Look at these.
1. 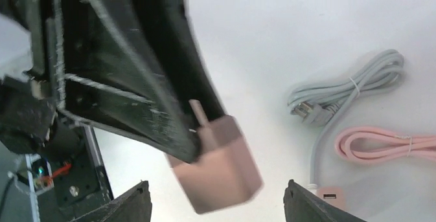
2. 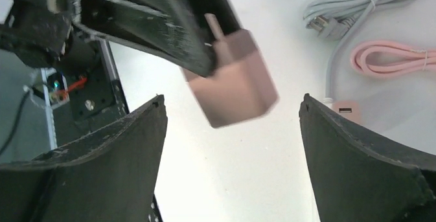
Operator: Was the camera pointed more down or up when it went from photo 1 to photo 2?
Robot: down
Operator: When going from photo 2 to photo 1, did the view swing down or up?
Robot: up
